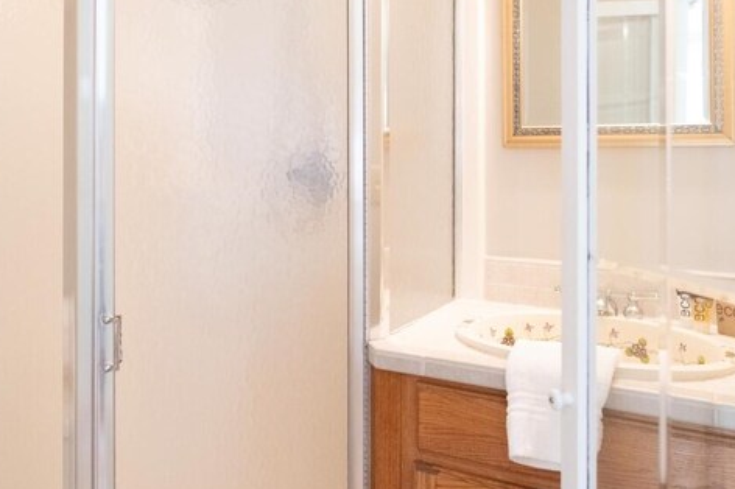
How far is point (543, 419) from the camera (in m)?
1.408
